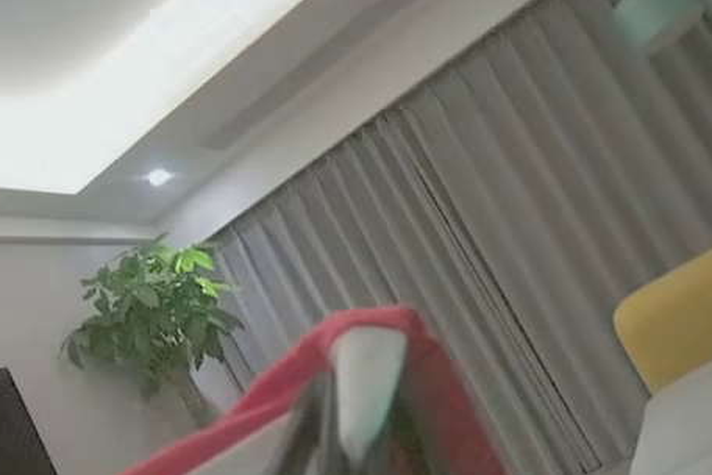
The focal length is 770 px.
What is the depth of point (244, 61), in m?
3.532
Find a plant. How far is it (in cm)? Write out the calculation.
Position in the image: (158, 324)
Opposite edges: (82, 280), (223, 346)
Size in pixels = sqrt((223 - 82)^2 + (346 - 280)^2) = 156 px
Physical size ≈ 75.2 cm
Depth = focal length * physical size / size in pixels = 770 * 75.2 / 156 = 371.2 cm
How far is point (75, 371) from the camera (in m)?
3.436
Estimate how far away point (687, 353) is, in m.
2.642
